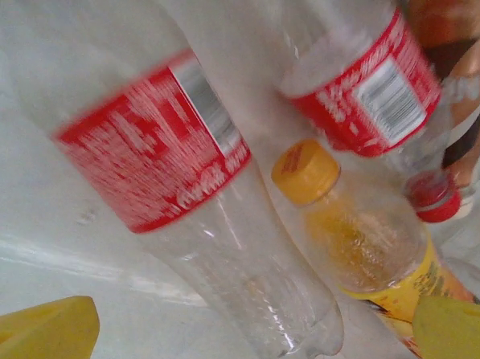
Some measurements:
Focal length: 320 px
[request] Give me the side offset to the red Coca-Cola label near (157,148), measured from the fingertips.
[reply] Probably 3.1 cm left.
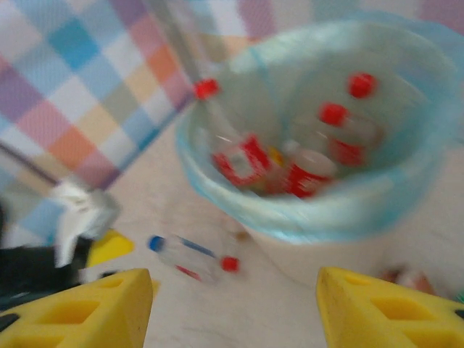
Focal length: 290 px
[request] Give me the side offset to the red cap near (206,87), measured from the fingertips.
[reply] Probably 2.8 cm left.
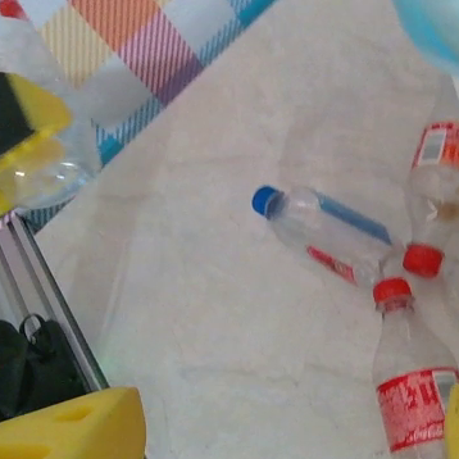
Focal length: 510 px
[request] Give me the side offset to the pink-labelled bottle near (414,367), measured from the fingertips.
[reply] Probably 8.8 cm right.
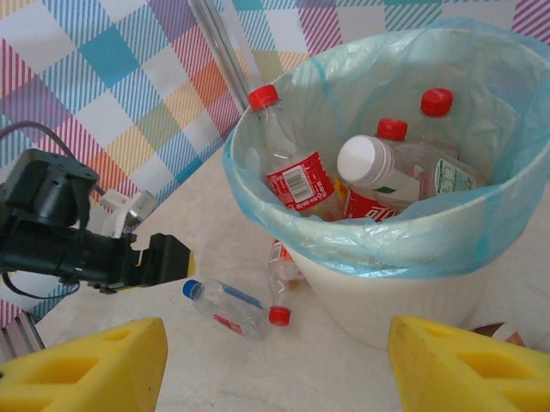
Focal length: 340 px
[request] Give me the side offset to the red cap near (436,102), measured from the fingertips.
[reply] Probably 16.8 cm right.
